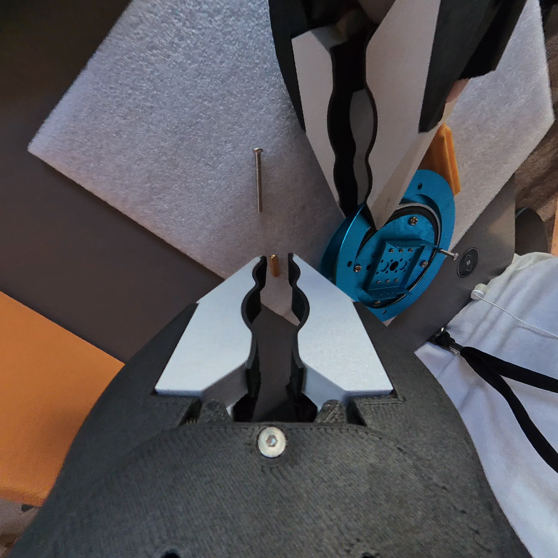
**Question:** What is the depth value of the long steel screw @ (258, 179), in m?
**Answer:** Its depth is about 0.147 metres.

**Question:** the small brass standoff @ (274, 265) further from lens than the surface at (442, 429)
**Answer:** Yes.

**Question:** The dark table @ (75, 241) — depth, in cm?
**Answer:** Depth: 12.8 centimetres.

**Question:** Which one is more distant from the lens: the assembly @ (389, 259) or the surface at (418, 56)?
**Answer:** That would be the assembly @ (389, 259).

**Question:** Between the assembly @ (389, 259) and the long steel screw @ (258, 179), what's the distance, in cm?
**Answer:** My estimate is 10.8 centimetres.

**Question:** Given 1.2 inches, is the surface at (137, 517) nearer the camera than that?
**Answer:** No.

